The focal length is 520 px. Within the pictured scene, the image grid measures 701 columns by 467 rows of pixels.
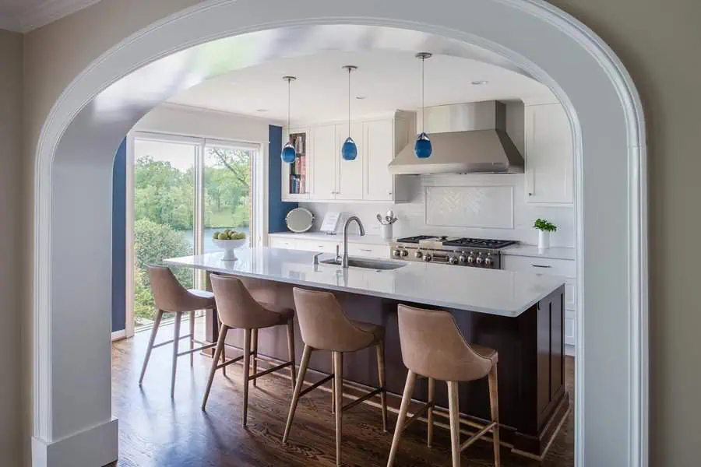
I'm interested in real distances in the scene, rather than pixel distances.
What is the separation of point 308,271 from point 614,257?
99.9 inches

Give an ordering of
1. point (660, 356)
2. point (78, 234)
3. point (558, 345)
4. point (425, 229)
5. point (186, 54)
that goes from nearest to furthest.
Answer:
point (660, 356)
point (186, 54)
point (78, 234)
point (558, 345)
point (425, 229)

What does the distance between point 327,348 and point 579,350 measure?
69.6 inches

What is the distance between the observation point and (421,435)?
10.2ft

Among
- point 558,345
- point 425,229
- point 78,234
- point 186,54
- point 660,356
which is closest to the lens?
point 660,356

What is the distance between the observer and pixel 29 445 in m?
2.83

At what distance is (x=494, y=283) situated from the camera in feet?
10.4

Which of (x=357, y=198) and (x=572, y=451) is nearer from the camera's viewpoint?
(x=572, y=451)

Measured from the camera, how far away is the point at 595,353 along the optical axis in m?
1.31

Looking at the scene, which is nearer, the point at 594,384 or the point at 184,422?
the point at 594,384

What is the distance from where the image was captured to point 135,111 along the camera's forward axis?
2639 millimetres

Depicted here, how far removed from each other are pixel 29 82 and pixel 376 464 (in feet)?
9.23

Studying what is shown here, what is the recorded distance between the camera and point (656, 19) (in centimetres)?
122

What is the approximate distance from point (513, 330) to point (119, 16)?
2.60 m

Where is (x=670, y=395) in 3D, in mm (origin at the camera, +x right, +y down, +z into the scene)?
(772, 390, 1245)

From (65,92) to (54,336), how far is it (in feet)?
4.12

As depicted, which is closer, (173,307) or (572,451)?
(572,451)

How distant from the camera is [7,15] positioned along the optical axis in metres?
2.73

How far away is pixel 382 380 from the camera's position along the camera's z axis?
313 cm

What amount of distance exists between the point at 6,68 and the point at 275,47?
177 centimetres

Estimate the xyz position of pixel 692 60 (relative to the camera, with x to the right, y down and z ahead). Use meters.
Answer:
(0.79, -0.40, 1.19)

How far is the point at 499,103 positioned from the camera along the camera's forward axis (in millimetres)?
5266

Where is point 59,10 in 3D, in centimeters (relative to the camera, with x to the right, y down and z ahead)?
(-147, -112, 260)
